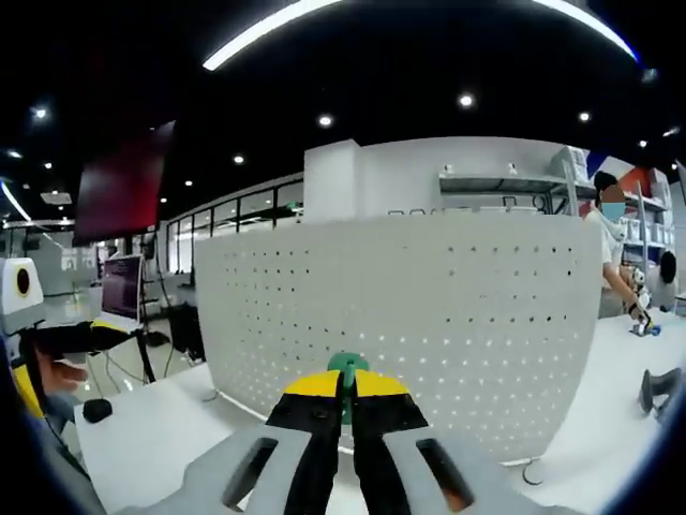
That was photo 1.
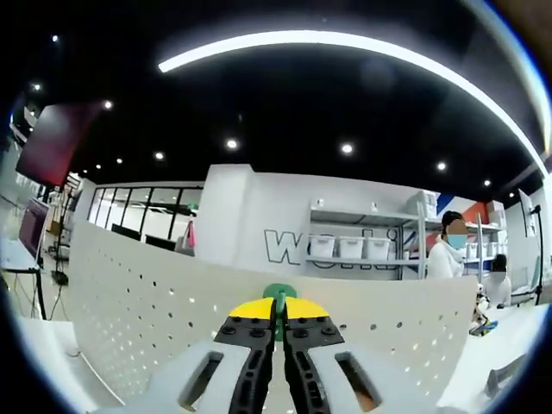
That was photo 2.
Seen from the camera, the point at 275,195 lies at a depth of 2828 millimetres.
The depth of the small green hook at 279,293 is 123 millimetres.
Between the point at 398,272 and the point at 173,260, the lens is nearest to the point at 173,260.
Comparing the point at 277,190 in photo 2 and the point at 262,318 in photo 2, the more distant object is the point at 277,190 in photo 2.
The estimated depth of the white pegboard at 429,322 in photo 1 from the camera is 237 millimetres.
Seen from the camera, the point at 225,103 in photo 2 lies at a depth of 2081 millimetres.
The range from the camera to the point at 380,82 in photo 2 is 1366 millimetres.
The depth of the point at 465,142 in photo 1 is 2229 millimetres.
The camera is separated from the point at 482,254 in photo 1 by 211 millimetres.
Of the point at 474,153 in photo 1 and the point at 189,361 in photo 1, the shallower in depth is the point at 189,361 in photo 1.
